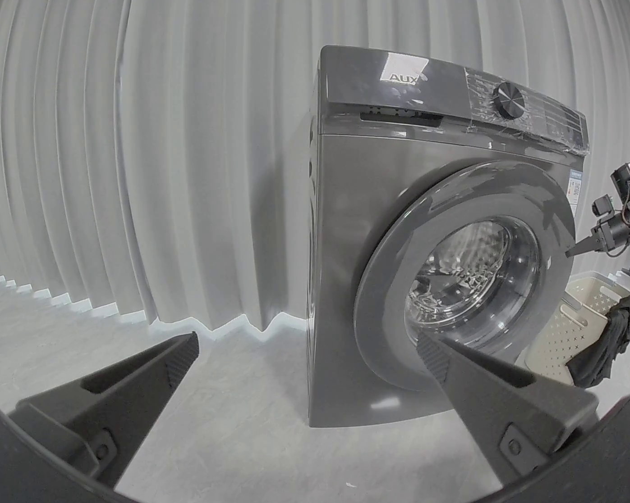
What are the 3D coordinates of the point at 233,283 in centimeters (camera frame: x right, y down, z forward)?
(-31.0, 12.8, 87.8)

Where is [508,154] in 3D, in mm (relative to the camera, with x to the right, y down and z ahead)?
(322, -147, 301)

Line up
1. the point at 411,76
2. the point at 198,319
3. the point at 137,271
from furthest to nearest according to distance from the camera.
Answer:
the point at 198,319 → the point at 137,271 → the point at 411,76

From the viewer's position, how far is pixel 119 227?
736 millimetres

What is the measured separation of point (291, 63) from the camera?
1.988 ft

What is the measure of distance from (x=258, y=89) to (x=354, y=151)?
513 mm

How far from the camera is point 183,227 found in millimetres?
733

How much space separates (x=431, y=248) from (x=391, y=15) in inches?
32.07

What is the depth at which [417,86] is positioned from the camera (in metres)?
0.256

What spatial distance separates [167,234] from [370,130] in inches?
31.52

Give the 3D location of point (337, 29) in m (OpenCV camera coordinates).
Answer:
(0.086, -0.741, 0.577)

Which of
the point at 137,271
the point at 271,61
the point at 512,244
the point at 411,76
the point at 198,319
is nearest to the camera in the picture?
the point at 411,76

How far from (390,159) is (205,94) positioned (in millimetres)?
620

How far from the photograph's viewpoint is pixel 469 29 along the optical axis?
51.4cm

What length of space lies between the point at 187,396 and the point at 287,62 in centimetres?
113.2

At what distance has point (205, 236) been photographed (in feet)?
2.437

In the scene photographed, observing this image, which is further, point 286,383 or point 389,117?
point 286,383

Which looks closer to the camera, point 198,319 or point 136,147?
point 136,147

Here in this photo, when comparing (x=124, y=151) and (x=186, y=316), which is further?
(x=186, y=316)

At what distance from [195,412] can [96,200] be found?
0.831 meters

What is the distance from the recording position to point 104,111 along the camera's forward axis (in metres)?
0.548

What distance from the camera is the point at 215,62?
53.3 centimetres

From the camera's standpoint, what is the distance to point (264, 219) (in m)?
0.765
